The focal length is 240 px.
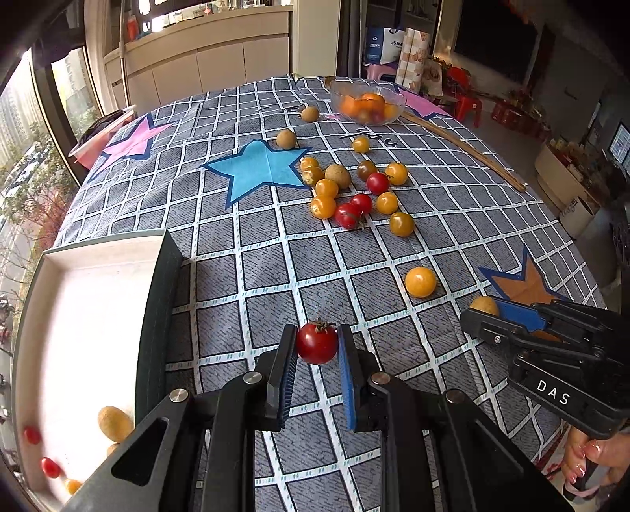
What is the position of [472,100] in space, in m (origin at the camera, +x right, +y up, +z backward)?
(1.432, 1.563, -1.500)

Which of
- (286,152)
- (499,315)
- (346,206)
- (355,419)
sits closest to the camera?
(355,419)

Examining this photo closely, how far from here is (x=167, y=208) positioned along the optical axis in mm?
220

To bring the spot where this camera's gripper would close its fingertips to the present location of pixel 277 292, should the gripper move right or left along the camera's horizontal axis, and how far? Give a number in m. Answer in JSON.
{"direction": "left", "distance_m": 0.029}

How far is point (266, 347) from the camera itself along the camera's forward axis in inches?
6.03

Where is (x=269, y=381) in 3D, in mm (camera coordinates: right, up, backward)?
(-16, -38, -76)

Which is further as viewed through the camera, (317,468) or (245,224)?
(245,224)

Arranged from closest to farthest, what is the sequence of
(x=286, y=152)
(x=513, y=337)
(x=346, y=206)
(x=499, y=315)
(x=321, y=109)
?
(x=513, y=337)
(x=499, y=315)
(x=346, y=206)
(x=286, y=152)
(x=321, y=109)

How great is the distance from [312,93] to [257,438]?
56.2 cm

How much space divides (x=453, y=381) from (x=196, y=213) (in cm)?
26.6

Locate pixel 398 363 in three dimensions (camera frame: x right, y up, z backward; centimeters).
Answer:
(5.4, -6.3, -14.7)

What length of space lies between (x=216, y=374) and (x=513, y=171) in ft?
1.70

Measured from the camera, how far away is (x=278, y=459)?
113 millimetres

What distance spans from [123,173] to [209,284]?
0.924ft

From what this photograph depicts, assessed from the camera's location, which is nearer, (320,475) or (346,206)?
(320,475)

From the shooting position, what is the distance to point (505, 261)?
0.653 feet

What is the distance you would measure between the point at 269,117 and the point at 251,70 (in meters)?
1.33

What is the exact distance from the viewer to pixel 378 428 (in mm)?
63

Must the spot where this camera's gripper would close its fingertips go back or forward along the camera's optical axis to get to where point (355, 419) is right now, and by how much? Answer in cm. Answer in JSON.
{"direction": "back", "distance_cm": 6.7}

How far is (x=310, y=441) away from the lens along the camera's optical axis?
0.12 metres

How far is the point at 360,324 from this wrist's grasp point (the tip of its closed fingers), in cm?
4.4

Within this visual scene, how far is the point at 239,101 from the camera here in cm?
39.1

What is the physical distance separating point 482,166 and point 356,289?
316mm

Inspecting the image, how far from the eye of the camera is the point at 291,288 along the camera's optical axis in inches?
6.94

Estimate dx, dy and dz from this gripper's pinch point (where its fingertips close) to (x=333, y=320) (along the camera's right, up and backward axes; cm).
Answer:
(1.1, 0.0, -3.4)

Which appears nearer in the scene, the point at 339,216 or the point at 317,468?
the point at 317,468

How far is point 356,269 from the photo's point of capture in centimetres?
18.7
